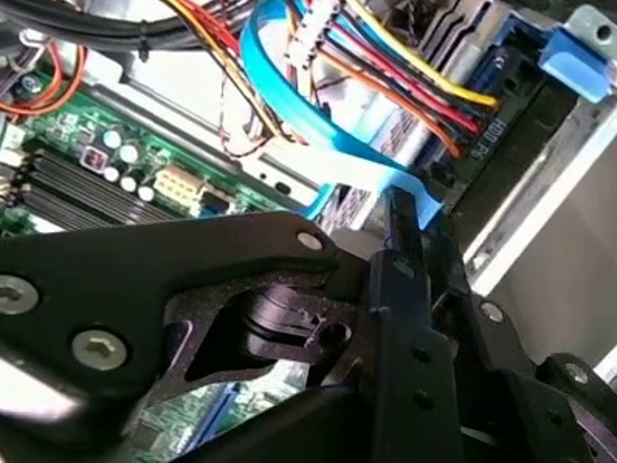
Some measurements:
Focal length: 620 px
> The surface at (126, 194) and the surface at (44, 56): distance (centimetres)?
Approx. 7.1 centimeters
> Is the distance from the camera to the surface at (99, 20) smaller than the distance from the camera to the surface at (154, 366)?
No
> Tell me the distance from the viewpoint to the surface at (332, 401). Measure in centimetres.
Approx. 8.5 centimeters
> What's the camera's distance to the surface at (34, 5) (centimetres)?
Approx. 22.2 centimeters
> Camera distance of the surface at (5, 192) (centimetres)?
Approx. 31.6 centimeters
